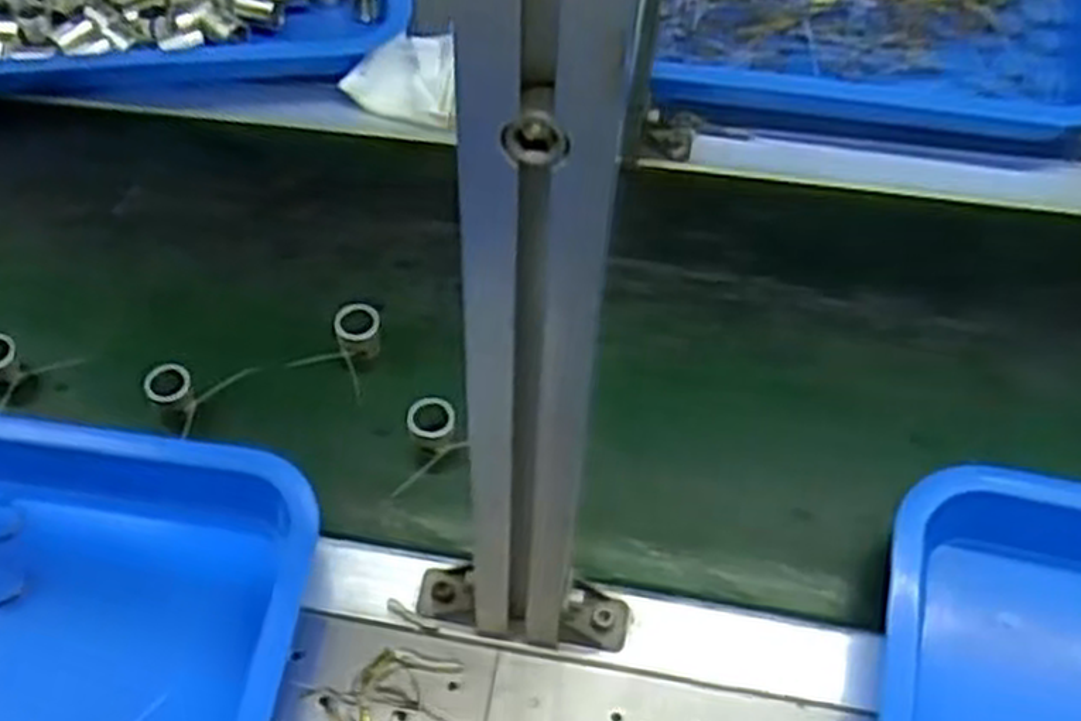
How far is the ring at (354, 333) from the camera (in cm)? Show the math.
Edges: (357, 301), (357, 358)
Actual span ≈ 3.3 cm
Span in the image = 358 - 301 = 57 px
Focal length ≈ 1120 px
Depth = focal length * actual span / span in the image = 1120 * 3.3 / 57 = 64.8 cm
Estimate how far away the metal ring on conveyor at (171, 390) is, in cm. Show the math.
Edges: (141, 388), (194, 388)
Actual span ≈ 3.0 cm
Span in the image = 194 - 141 = 53 px
Depth = focal length * actual span / span in the image = 1120 * 3.0 / 53 = 63.4 cm
